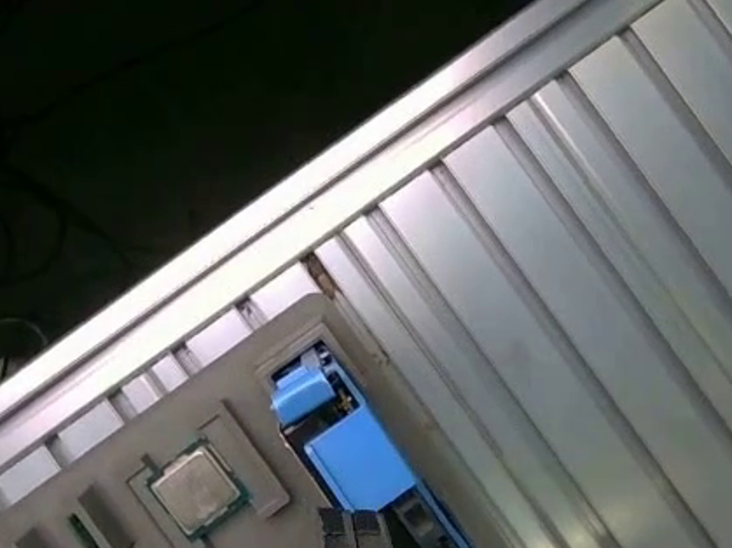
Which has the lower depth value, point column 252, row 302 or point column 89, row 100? Point column 252, row 302 is the nearer one.
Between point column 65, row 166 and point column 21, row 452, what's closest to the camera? Point column 21, row 452, by the look of it.
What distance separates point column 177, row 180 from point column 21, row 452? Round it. ~86 cm
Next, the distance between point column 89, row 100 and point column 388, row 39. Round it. I get 52 cm.
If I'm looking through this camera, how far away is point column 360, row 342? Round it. Estimated at 34 cm.
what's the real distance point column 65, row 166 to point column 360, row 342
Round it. Somewhere around 95 cm.
